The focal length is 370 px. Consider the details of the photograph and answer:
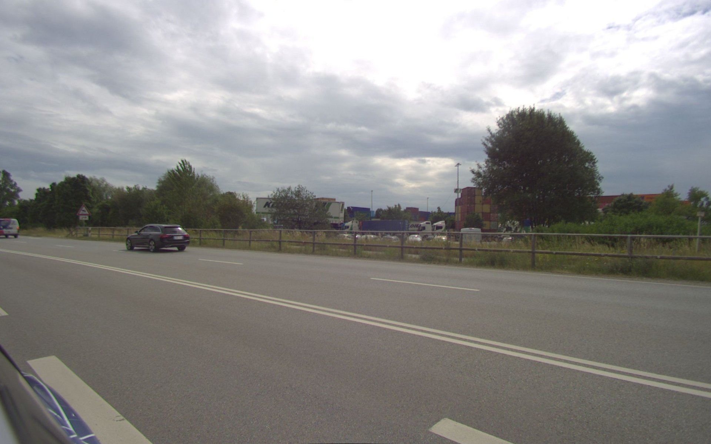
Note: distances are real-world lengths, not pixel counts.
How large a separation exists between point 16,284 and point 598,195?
38.5 m

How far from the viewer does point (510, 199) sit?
3253cm

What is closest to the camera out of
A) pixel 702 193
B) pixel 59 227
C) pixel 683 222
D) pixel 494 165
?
pixel 683 222

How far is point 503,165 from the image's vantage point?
115 ft

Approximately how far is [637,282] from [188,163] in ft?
149

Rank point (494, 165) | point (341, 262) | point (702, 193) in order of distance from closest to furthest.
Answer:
point (341, 262) < point (702, 193) < point (494, 165)

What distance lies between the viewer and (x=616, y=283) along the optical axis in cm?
877

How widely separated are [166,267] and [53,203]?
200 ft

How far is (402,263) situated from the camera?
13.9 metres

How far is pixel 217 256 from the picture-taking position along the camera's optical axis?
17.8 meters

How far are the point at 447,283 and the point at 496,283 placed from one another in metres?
1.15

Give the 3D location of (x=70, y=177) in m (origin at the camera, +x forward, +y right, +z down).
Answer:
(54.00, -40.89, -6.19)

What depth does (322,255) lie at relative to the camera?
17.3m

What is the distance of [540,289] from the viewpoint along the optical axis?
8.11 metres

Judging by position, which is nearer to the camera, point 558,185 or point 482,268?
point 482,268

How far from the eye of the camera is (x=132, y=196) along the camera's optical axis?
62381mm

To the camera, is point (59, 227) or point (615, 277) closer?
point (615, 277)

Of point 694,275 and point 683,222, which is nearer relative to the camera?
point 694,275

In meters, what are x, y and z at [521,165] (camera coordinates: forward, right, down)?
(33.24, 15.43, -4.83)

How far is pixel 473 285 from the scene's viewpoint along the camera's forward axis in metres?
8.76

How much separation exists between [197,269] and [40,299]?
17.1ft

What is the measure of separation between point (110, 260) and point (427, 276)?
13680mm

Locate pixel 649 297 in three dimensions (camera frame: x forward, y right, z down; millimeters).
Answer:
(7184, 5828, 1453)
